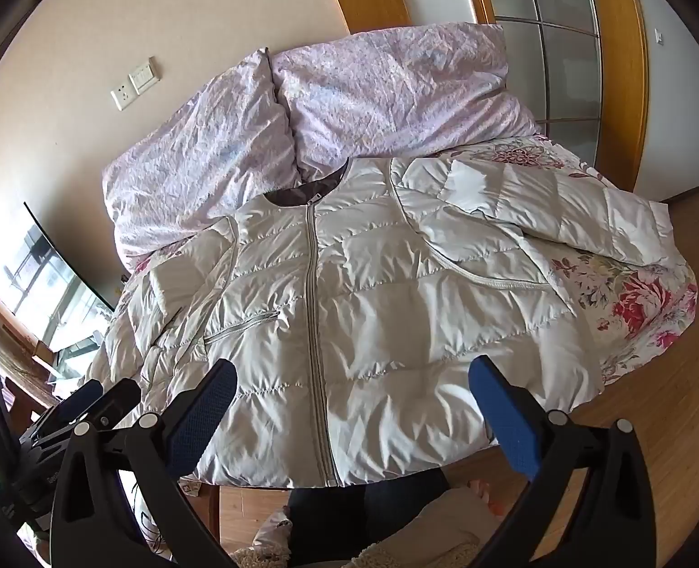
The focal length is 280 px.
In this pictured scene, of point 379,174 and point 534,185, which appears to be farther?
point 379,174

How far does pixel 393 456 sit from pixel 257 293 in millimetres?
246

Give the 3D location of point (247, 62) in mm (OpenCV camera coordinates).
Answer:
(-244, -523, 473)

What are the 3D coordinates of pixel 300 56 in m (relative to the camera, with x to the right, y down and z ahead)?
(-0.112, -0.508, 0.466)

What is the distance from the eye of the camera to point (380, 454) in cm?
18.7

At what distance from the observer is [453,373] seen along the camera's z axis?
21.9 cm

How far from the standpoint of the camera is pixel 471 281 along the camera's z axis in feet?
0.886

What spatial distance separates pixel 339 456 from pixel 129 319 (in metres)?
0.509

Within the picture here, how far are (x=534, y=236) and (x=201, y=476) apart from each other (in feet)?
1.558

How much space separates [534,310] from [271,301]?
28.4 centimetres

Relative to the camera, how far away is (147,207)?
589mm

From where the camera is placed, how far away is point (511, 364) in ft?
0.655

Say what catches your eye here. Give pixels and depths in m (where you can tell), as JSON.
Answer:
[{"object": "zip", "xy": [312, 303], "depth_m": 0.301}, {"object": "floral bedspread", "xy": [635, 303]}]

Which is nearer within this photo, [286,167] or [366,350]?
[366,350]

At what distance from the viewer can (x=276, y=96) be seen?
513 mm

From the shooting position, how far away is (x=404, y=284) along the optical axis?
0.973 feet

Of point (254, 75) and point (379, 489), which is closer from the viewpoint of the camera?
point (379, 489)

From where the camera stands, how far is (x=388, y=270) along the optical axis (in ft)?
1.014
